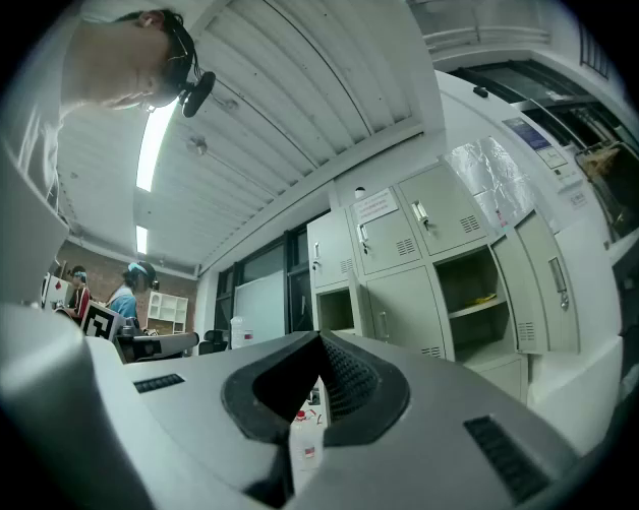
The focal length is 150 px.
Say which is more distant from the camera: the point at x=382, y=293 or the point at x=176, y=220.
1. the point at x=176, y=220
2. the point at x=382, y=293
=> 1
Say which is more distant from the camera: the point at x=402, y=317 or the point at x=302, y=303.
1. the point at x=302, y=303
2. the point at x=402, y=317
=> 1
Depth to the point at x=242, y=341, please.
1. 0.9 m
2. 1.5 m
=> 2
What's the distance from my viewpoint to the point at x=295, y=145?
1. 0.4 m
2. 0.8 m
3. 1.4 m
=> 3
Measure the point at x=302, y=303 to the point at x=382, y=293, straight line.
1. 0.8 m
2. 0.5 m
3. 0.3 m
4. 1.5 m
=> 4
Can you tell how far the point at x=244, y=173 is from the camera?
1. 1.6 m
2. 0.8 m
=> 1
